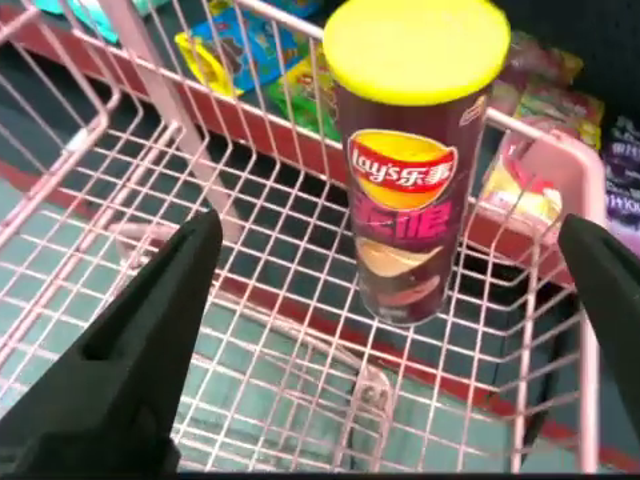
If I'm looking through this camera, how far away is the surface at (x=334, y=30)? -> Somewhere near 16.7 centimetres.
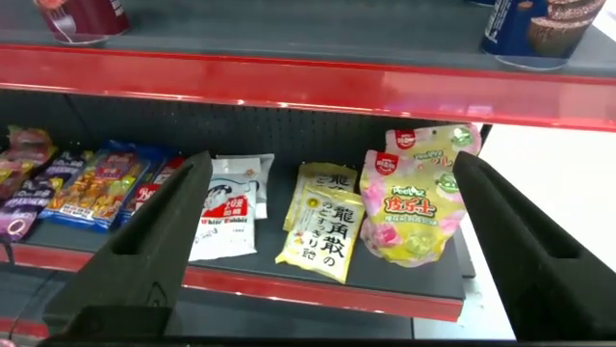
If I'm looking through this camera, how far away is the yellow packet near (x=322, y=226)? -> Somewhere near 61.2 centimetres.
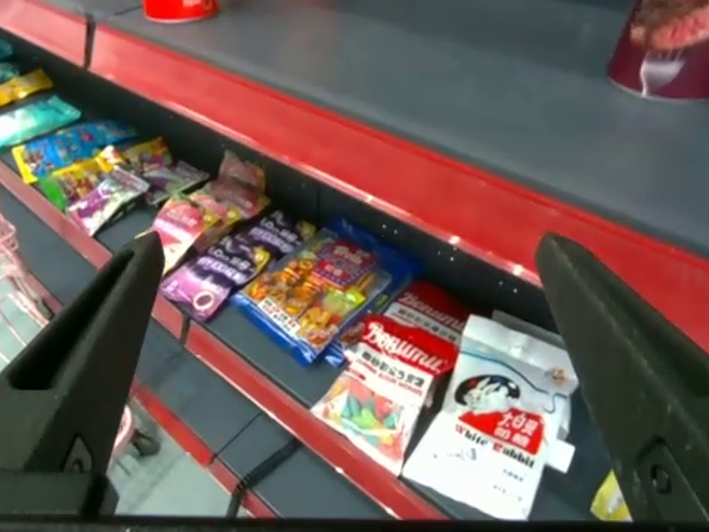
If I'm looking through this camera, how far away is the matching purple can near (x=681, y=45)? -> Somewhere near 29.6 centimetres.
